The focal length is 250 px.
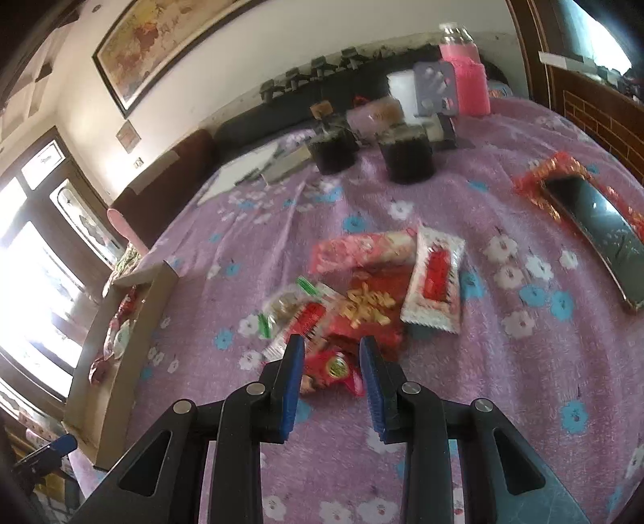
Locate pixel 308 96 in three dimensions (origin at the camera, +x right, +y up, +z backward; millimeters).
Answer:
(-115, 1027, -1140)

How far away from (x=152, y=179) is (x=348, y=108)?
119.5cm

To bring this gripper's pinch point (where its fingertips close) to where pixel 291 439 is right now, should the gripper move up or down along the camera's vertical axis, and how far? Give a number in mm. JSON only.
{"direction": "down", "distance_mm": 66}

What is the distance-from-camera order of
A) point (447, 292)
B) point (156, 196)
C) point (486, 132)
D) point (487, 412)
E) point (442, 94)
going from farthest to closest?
point (156, 196)
point (486, 132)
point (442, 94)
point (447, 292)
point (487, 412)

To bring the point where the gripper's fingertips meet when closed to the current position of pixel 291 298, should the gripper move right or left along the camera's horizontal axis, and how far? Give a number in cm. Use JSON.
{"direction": "left", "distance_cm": 2.9}

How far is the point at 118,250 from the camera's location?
2373 mm

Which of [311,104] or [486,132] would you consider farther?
[311,104]

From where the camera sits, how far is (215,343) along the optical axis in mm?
209

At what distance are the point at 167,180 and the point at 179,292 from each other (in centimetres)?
136.0

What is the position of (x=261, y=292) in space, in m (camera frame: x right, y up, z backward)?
(-0.063, -0.014, -0.228)

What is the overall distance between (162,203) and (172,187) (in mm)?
132

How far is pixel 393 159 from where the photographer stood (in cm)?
23.7

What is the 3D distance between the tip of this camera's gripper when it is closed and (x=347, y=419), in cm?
4.9

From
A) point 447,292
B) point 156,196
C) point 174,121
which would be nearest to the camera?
point 447,292

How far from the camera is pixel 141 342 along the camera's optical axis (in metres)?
0.23

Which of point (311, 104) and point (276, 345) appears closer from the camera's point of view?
point (276, 345)

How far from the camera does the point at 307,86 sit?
112.1 cm

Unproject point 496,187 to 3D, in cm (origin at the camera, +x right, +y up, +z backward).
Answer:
(16.4, 8.8, -19.0)

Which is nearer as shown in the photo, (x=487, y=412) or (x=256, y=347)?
(x=487, y=412)

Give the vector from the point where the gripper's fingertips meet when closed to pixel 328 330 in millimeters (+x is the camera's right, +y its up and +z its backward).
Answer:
(-1, 1, -34)

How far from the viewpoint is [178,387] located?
7.51 inches

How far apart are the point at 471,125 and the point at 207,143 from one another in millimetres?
1828

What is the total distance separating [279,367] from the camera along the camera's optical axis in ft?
0.30

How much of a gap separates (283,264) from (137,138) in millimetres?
2588

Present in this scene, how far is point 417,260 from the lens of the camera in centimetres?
16.2

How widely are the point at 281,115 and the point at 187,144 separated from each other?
71.7 cm

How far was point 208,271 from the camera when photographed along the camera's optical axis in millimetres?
293
